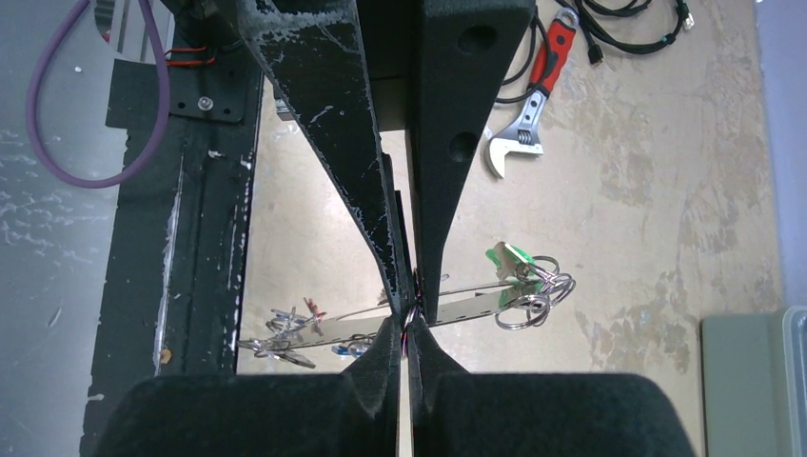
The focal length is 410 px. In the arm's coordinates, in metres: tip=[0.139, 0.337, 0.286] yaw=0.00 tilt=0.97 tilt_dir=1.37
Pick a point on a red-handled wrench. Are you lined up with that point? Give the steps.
Red-handled wrench: at (517, 138)
Where the gripper would land if lowered straight down: (332, 293)
Offset right in the picture ≈ 0.205 m
Offset up in the picture ≈ 0.177 m
Picture right, in the arm's axes = (cos(yaw), sin(yaw)) = (cos(0.00), sin(0.00)) = (1.000, 0.000)
Picture up, in the arm's axes = (-sin(yaw), cos(yaw)) = (0.000, 1.000)
Move = offset right × picture right + offset up × picture up = 0.205 × (1.000, 0.000) + 0.177 × (0.000, 1.000) = (0.205, 0.177) m
New position = tip + move = (0.139, 0.337) + (0.205, 0.177) = (0.344, 0.514) m
Distance to move = √(0.205² + 0.177²) = 0.271 m
Lined up (within 0.02 m)? 0.271 ≥ 0.02, so no
